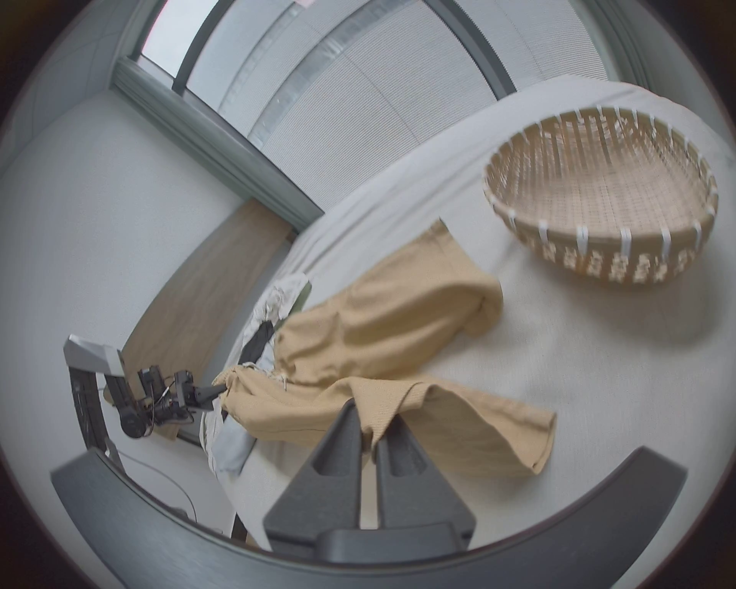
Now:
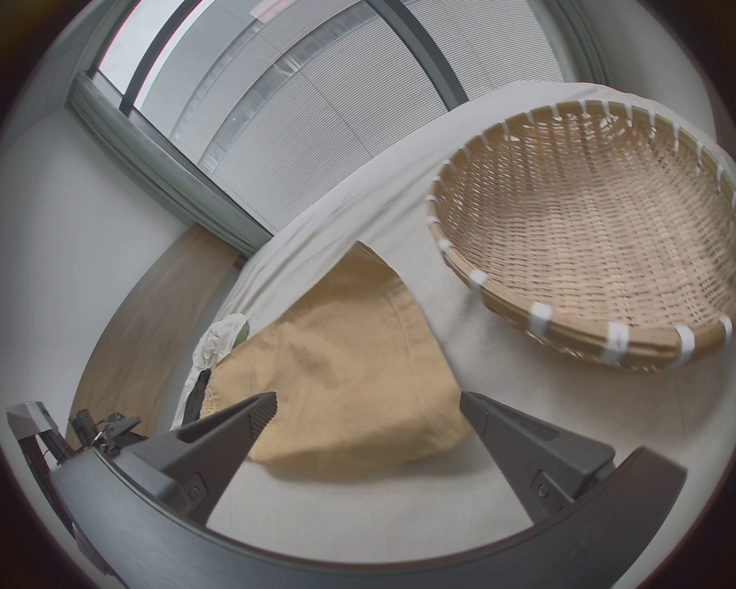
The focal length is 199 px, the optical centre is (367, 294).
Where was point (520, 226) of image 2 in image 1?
[549, 201]
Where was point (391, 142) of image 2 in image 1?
[441, 127]
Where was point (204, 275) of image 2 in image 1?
[259, 245]
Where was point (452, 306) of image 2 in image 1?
[496, 253]
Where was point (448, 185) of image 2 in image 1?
[496, 168]
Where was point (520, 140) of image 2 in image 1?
[552, 137]
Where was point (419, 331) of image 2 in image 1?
[472, 267]
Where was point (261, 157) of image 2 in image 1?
[316, 137]
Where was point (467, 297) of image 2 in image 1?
[507, 247]
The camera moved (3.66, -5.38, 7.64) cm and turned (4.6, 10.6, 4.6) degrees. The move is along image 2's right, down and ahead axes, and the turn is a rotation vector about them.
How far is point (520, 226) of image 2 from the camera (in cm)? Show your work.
In image 1: (549, 201)
Lens distortion: too large to triangulate
Depth by eye ≈ 16.3 cm
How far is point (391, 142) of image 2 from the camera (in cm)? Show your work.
In image 1: (441, 127)
Lens distortion: too large to triangulate
Depth by eye ≈ 89.0 cm
